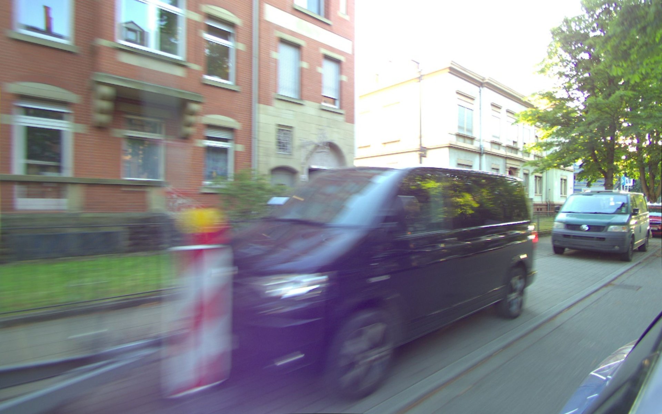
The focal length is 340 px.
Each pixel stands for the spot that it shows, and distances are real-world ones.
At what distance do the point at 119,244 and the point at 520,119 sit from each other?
18595 mm

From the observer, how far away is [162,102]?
2.24 m

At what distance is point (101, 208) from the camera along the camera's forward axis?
8415 millimetres

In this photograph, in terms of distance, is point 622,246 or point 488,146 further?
point 488,146

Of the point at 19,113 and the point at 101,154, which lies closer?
the point at 101,154

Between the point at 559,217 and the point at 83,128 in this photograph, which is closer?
the point at 83,128

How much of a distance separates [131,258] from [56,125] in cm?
464

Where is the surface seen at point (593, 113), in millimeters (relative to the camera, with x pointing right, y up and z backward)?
(10849, 3506, -13897)

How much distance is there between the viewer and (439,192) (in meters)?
3.54

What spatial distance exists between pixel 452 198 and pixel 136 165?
10.3 meters

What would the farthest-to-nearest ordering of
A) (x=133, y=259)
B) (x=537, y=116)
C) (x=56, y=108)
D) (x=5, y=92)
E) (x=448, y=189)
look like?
1. (x=537, y=116)
2. (x=56, y=108)
3. (x=5, y=92)
4. (x=133, y=259)
5. (x=448, y=189)

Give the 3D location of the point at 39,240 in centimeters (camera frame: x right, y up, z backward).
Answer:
(-641, -82, -764)

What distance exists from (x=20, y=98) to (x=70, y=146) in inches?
58.4

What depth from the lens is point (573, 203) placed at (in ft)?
38.3

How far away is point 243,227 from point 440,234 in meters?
1.96

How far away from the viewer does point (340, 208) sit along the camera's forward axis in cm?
310

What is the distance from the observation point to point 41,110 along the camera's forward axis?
9905 millimetres

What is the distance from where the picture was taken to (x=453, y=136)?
71.1 feet

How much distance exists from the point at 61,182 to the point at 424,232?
847cm

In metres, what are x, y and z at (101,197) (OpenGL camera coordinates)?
(-5.52, 0.13, -8.42)

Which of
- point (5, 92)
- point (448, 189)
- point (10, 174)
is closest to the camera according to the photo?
point (448, 189)

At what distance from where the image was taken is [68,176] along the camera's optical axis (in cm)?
792

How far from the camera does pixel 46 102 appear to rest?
29.6ft
